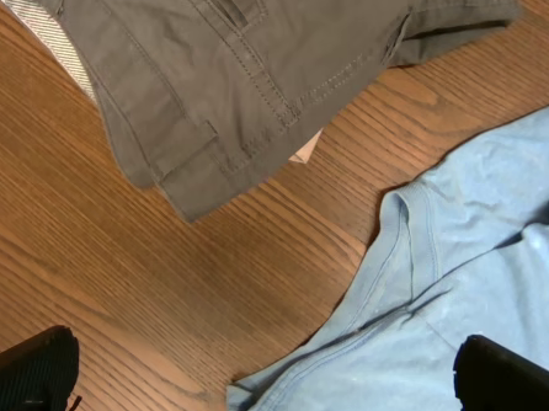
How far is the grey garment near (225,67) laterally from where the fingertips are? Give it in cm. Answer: Left by 2.6 cm
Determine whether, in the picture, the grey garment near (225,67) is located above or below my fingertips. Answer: Above
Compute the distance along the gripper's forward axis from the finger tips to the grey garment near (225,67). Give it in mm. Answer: Approximately 181 mm
